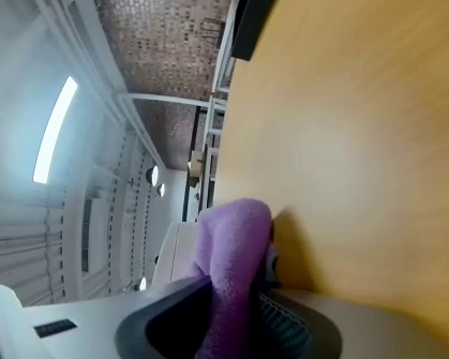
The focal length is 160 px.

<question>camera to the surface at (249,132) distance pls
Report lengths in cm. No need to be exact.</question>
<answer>23 centimetres</answer>
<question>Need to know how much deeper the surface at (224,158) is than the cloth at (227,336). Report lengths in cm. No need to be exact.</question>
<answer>36 centimetres</answer>
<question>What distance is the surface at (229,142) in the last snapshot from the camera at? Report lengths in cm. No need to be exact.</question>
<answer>37 centimetres</answer>
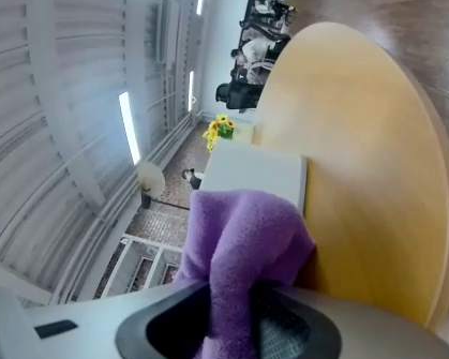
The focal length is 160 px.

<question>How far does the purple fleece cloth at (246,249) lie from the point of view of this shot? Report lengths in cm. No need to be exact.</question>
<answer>9 centimetres</answer>
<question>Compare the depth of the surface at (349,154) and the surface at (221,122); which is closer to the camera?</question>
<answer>The surface at (349,154)</answer>
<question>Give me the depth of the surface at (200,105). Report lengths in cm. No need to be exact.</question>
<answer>525 centimetres</answer>
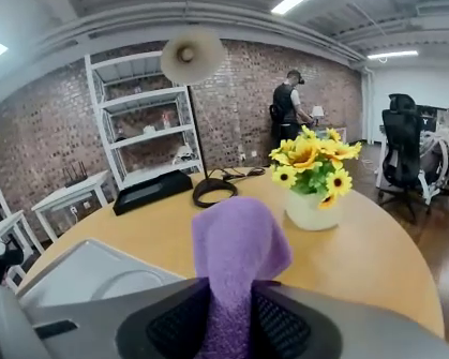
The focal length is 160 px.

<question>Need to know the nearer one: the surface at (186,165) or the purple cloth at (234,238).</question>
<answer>The purple cloth at (234,238)</answer>
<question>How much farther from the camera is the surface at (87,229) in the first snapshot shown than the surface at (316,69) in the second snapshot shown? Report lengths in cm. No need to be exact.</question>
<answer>271 centimetres</answer>
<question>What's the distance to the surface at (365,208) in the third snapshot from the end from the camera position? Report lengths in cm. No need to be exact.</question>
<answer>5 centimetres</answer>
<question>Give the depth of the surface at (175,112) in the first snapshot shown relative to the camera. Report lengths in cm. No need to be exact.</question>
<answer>348 centimetres</answer>
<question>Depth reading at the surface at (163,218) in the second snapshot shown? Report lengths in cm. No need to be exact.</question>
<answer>288 centimetres</answer>
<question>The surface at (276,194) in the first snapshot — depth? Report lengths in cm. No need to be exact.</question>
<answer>13 centimetres</answer>
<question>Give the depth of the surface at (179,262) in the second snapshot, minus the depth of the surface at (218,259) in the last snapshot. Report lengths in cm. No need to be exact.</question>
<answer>219 centimetres</answer>
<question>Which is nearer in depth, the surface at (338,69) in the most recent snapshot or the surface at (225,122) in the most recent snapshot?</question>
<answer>The surface at (225,122) in the most recent snapshot</answer>
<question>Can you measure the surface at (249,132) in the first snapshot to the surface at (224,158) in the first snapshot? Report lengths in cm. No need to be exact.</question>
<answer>21 centimetres</answer>
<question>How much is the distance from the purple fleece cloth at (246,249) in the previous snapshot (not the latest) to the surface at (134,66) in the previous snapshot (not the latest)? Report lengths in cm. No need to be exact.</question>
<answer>347 centimetres</answer>
